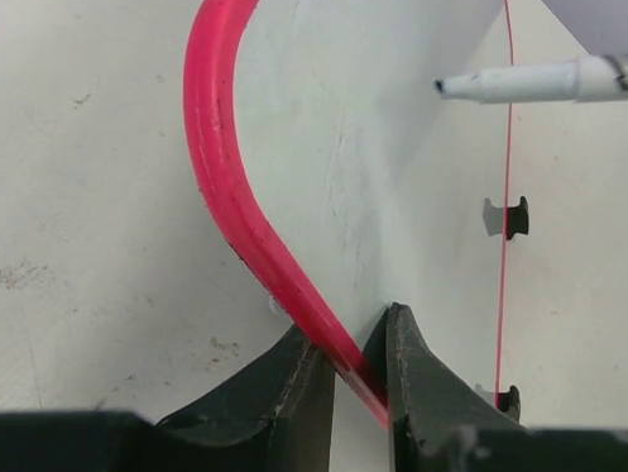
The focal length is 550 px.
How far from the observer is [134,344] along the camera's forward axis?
0.878 ft

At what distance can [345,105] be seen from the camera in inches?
4.86

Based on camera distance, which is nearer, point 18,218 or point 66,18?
point 18,218

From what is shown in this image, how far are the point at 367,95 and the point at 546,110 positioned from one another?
465 millimetres

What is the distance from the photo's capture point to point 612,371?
41.9cm

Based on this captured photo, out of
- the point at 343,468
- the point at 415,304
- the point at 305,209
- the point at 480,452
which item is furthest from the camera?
the point at 343,468

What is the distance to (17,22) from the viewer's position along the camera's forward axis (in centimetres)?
31.0

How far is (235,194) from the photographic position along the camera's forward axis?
88mm

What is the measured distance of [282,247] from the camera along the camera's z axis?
98 millimetres

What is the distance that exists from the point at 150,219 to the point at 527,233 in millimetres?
288

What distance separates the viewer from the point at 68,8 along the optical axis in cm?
32.8

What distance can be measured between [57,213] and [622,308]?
0.446 meters

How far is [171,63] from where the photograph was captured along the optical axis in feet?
1.131

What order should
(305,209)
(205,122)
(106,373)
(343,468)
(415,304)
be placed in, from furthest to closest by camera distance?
(343,468)
(106,373)
(415,304)
(305,209)
(205,122)

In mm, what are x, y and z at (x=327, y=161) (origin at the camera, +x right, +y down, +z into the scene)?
(3, -15, 115)

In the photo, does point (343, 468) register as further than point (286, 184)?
Yes

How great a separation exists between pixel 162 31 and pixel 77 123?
3.51 inches

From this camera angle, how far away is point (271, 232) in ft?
0.313

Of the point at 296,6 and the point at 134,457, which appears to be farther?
the point at 296,6

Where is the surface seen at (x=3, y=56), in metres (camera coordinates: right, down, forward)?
(-0.156, -0.091, 0.298)

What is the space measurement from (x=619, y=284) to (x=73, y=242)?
445 mm

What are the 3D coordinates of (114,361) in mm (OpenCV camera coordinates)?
(-91, 58, 260)

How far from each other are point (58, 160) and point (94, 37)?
3.30 inches
